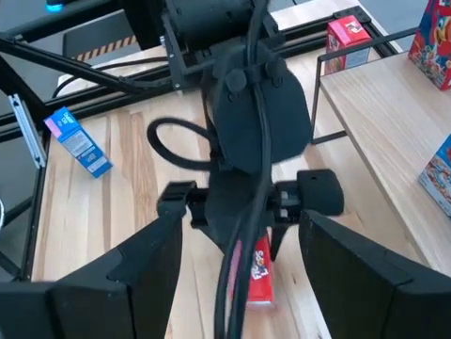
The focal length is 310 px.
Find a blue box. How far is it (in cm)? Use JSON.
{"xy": [63, 125], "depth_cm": 50.6}
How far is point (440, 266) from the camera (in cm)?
27.0
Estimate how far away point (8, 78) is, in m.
0.58
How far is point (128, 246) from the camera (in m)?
0.07
